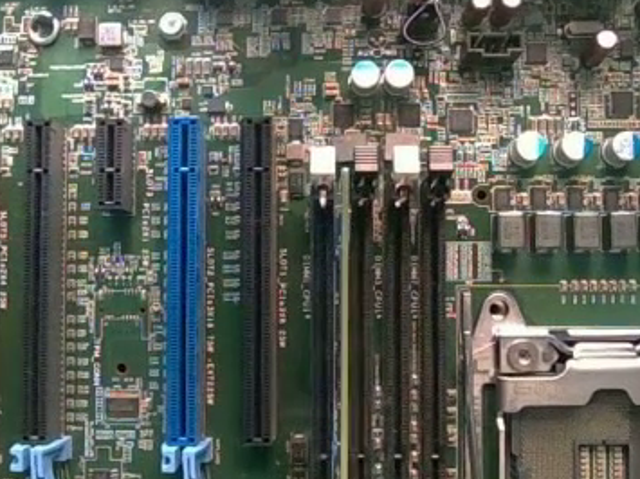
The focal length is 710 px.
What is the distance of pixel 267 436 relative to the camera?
0.194 m

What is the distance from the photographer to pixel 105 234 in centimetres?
20.7

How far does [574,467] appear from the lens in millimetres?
196

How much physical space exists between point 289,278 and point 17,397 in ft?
0.284

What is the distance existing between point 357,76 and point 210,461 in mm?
117

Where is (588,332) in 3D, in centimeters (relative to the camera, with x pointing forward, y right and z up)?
(19.9, 7.6, -2.6)

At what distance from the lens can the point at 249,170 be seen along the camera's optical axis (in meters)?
0.199

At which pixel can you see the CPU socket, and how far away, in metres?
[608,461], 0.197 metres

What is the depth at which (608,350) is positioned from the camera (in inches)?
7.77

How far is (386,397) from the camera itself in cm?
20.0

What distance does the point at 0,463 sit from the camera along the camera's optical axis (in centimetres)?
20.1

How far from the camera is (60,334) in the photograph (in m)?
0.203

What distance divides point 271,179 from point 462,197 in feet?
0.181

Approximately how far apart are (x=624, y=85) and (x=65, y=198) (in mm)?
166

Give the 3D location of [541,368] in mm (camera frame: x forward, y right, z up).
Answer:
(197, 62, -36)

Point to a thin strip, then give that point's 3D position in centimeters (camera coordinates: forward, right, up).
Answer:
[354,352], at (20.1, 1.0, -3.2)
